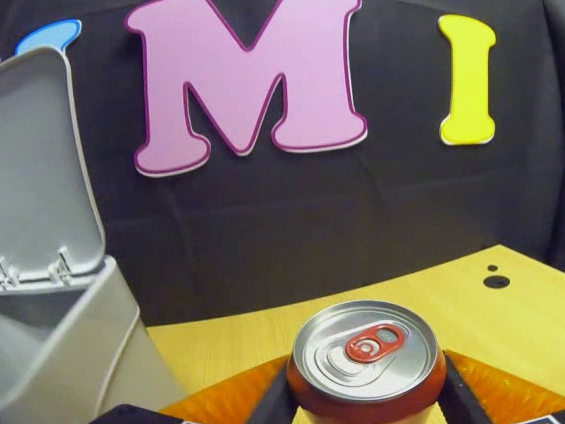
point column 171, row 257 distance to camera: 522 mm
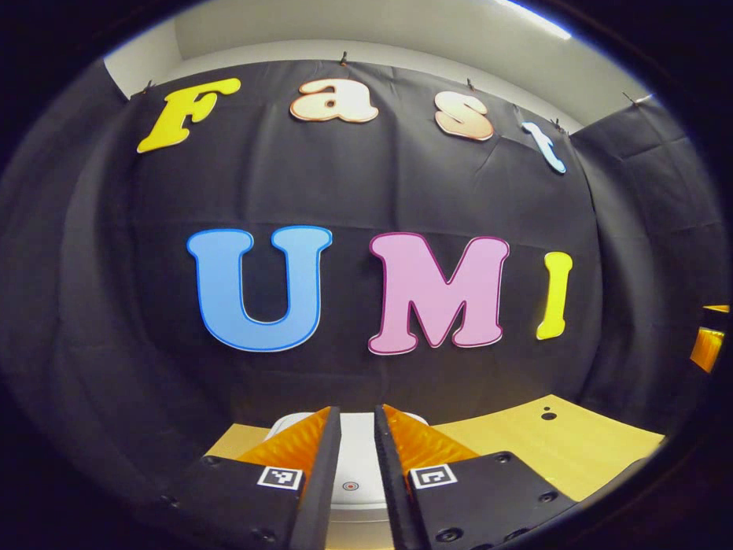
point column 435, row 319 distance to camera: 564 mm
